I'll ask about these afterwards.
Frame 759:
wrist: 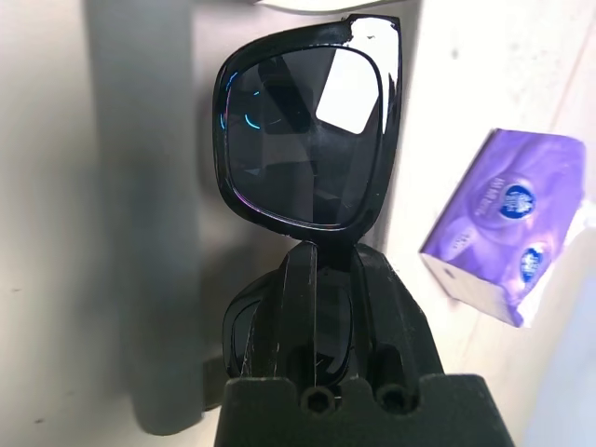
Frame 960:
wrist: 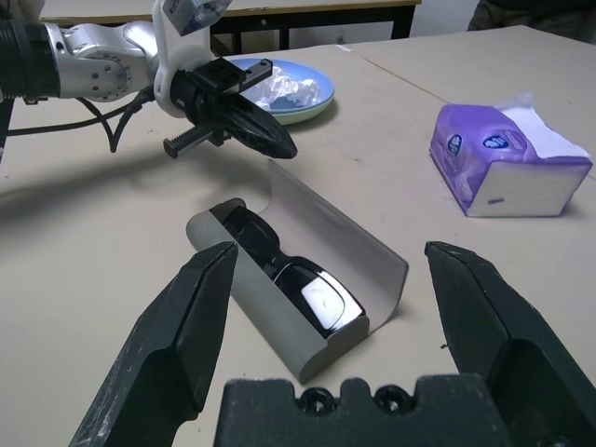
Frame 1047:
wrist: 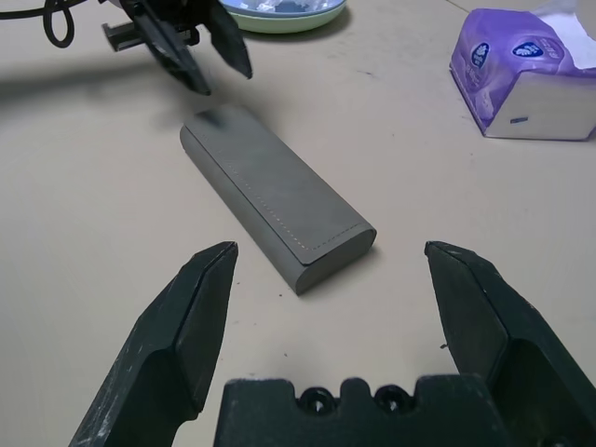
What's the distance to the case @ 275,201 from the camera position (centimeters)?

21.5 cm.

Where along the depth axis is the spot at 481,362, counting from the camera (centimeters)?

8.6 cm.

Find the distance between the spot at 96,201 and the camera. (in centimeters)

23.8 cm.

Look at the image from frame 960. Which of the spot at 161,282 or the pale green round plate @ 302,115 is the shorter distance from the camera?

The spot at 161,282.

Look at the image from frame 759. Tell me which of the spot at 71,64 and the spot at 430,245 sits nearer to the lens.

The spot at 71,64.

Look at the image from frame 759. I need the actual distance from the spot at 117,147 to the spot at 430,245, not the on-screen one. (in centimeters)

22.0 cm.

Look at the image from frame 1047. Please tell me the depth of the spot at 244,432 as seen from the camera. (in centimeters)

5.5 cm.

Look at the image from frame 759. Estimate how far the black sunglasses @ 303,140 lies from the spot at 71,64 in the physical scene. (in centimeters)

6.7 cm.

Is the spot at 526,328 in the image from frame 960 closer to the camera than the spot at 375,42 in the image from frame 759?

Yes.

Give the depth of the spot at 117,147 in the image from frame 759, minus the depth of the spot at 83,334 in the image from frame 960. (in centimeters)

-11.4 cm.

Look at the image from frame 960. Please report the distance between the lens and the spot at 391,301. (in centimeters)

26.1 cm.

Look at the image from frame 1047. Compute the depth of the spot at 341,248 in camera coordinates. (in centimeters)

20.1 cm.

